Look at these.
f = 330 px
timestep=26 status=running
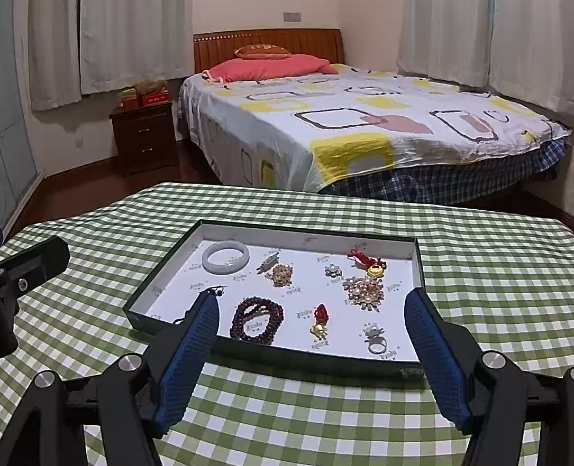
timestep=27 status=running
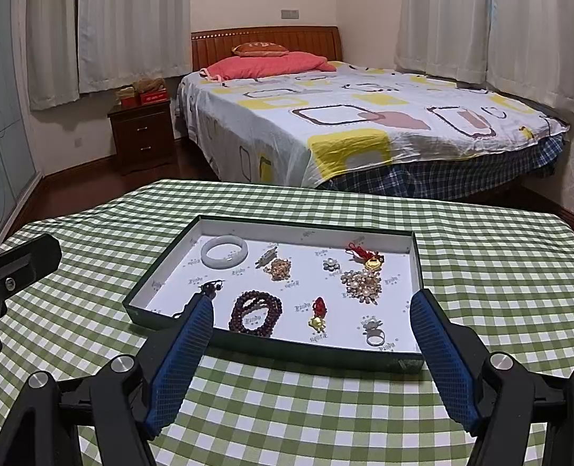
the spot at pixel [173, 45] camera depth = 2.069 m.
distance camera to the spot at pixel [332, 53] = 2.677 m.
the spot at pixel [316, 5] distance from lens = 2.452 m.
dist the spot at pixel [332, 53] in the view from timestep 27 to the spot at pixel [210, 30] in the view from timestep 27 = 1.163 m.
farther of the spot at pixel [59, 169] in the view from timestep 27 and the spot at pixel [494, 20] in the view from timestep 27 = The spot at pixel [59, 169] in the view from timestep 27.
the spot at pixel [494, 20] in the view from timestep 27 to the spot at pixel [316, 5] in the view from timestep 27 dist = 1.776 m.
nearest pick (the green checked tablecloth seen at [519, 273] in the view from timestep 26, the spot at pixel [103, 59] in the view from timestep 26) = The green checked tablecloth seen at [519, 273] in the view from timestep 26.
